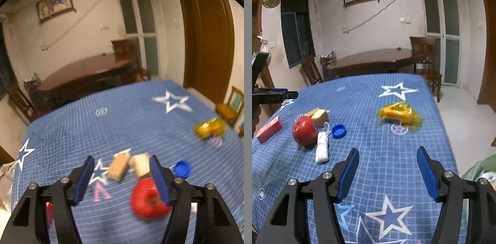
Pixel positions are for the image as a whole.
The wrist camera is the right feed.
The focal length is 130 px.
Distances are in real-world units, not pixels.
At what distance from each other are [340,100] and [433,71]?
5.513 feet

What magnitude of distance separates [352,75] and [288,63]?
46.12 inches

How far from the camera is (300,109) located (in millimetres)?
497

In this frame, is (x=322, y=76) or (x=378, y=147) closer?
(x=378, y=147)

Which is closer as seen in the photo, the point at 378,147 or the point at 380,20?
the point at 378,147

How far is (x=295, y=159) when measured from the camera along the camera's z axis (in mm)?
276

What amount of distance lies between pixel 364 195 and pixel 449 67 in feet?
8.055

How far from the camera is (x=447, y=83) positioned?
203.9 centimetres

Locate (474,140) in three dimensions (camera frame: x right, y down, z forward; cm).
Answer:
(102.8, 20.0, 97.6)

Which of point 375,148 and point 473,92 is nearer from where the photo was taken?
point 375,148

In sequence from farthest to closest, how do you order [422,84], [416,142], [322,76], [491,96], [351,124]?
[322,76] → [491,96] → [422,84] → [351,124] → [416,142]

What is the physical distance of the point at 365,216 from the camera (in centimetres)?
16.0

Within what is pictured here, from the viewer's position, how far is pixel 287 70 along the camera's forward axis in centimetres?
133.1

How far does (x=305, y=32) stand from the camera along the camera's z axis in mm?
1643

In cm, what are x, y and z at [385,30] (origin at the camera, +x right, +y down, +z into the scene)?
(13.8, -154.3, 168.6)

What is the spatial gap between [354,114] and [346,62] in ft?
3.592

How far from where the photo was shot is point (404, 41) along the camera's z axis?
1.745 metres

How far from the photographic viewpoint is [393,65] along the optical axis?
957mm

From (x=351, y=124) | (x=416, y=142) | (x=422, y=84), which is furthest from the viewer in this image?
(x=422, y=84)

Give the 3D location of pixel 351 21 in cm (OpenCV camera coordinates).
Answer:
(-45.4, -176.7, 167.4)

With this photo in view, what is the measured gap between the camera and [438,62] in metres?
1.878

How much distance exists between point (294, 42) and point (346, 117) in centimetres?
204.3

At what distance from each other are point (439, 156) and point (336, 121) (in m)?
0.298
